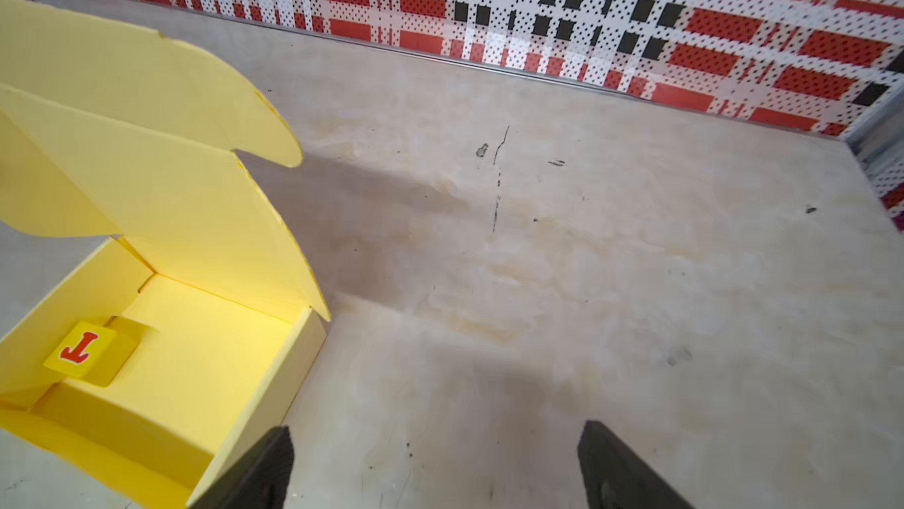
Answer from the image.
Input: What forward distance along the approach axis separates the fingertips from the small glossy yellow cube at (x=82, y=349)? Give it in cm.
Output: Approximately 9.8 cm.
Input: how far left or right do the fingers have to go to be in line with the small glossy yellow cube at (x=82, y=349)
Give it in cm.
Output: Approximately 21.0 cm left.
